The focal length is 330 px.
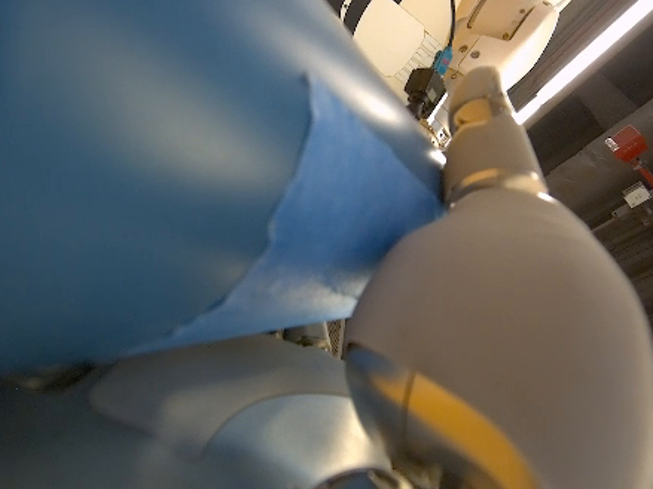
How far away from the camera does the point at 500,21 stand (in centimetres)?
33.7

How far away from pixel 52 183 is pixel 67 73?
0.014 meters

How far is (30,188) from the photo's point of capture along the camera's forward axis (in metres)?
0.045

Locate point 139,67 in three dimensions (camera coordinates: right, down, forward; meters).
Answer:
(-0.027, -0.023, 0.047)

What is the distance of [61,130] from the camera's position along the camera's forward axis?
4.5cm

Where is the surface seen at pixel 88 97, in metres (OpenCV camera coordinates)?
(-0.033, -0.019, 0.046)

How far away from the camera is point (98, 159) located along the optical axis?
47 mm

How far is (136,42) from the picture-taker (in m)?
0.047

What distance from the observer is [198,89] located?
0.165 ft

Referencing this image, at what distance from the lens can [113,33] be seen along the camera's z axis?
4.6cm

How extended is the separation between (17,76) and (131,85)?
0.047 ft

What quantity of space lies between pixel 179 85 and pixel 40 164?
0.022 m

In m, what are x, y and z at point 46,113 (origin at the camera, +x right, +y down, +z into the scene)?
(-0.039, -0.017, 0.045)

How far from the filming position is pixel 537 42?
0.330 m

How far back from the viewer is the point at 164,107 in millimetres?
49
